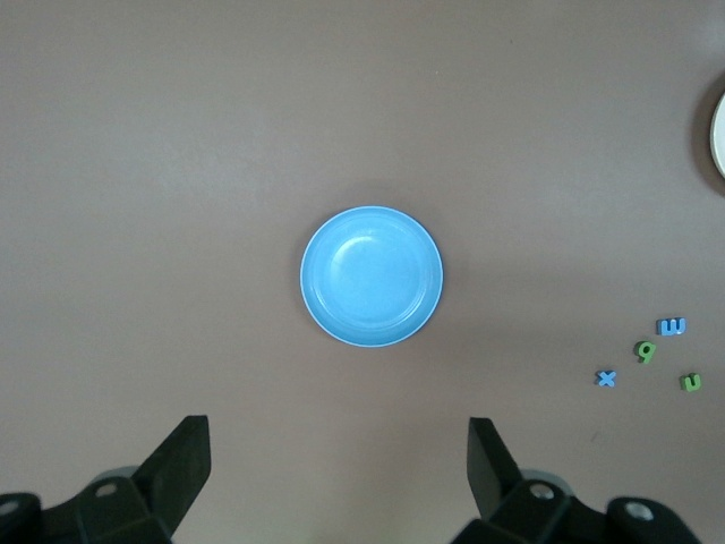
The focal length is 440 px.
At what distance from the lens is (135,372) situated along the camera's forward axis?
649 mm

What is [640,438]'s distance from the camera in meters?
0.688

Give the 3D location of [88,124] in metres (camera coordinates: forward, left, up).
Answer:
(0.600, 0.382, 0.210)

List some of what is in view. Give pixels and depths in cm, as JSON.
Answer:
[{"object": "blue plate", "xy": [372, 275], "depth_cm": 63.5}]

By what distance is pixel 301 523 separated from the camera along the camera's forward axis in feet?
2.267

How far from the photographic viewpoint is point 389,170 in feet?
2.037

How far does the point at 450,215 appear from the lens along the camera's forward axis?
0.632 metres

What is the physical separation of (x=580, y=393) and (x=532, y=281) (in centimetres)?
19.5

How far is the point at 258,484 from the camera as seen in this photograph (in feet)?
2.230

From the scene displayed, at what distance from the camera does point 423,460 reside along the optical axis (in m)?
0.682

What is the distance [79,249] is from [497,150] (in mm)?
613

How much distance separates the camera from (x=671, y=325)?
0.659m

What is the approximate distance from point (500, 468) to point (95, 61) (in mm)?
709

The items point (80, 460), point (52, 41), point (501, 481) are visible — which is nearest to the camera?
point (501, 481)

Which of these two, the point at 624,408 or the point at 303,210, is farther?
the point at 624,408

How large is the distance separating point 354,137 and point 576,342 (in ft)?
1.474

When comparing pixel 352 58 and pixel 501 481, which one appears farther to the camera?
pixel 352 58

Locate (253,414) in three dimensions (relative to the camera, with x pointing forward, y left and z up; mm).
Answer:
(664, 171, -208)
